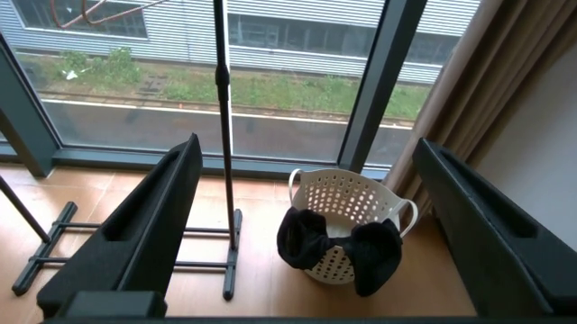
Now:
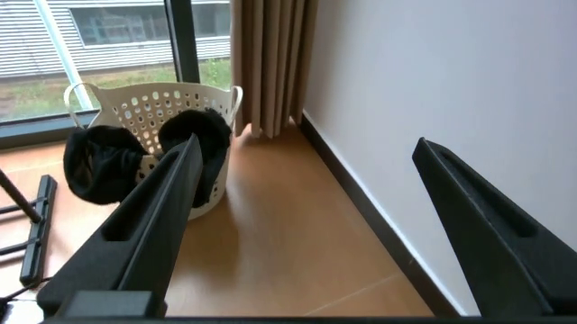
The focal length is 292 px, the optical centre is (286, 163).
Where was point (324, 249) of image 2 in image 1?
out of view
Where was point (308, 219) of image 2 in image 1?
out of view
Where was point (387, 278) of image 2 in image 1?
out of view
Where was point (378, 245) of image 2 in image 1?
out of view
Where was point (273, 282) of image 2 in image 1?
out of view
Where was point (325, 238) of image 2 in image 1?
out of view
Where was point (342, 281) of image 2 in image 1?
out of view
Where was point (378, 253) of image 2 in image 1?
out of view
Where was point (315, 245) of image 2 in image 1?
out of view
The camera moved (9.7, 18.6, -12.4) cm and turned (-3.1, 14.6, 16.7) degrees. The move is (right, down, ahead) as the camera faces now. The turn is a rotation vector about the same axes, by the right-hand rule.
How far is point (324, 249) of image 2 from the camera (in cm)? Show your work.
Match in image 1: out of view, so can't triangulate
Depth ~ 89.3 cm
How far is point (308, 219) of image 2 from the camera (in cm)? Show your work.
Match in image 1: out of view, so can't triangulate
Depth ~ 96.5 cm
